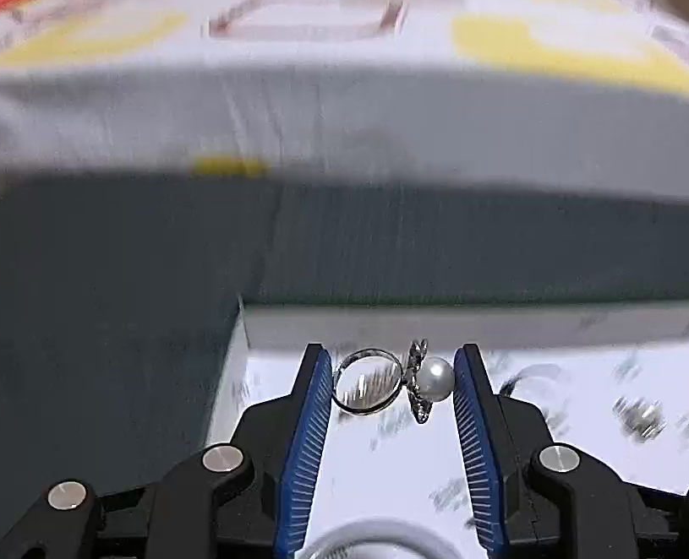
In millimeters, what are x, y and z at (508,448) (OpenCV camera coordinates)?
(27, 29, 82)

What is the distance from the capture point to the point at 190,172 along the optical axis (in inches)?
17.41

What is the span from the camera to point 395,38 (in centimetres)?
46.4

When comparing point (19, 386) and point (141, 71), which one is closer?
point (19, 386)

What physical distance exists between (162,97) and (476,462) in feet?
1.461

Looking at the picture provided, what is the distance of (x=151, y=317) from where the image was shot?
11.21 inches

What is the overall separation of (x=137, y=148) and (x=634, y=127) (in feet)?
1.480

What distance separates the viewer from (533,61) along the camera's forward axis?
0.406 meters

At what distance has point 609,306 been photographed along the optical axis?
0.240 metres

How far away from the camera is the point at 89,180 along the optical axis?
0.438 m

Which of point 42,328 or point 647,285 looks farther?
point 647,285

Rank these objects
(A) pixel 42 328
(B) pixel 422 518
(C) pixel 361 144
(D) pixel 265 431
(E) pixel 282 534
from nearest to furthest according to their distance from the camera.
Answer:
(E) pixel 282 534 < (D) pixel 265 431 < (B) pixel 422 518 < (A) pixel 42 328 < (C) pixel 361 144

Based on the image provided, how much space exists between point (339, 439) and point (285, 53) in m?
0.343

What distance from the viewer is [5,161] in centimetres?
47.5

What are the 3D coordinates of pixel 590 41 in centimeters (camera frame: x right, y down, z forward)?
(26.4, -25.6, 47.7)

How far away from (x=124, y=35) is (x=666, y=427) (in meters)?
0.634

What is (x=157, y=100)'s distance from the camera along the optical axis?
17.27 inches

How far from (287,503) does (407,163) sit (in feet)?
1.245

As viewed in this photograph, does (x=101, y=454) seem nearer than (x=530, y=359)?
Yes

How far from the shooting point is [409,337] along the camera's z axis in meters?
0.252

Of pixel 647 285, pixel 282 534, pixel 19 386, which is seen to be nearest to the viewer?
pixel 282 534

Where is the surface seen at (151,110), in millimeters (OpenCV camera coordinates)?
(-181, -152, 442)

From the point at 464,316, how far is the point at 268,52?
31.9 cm
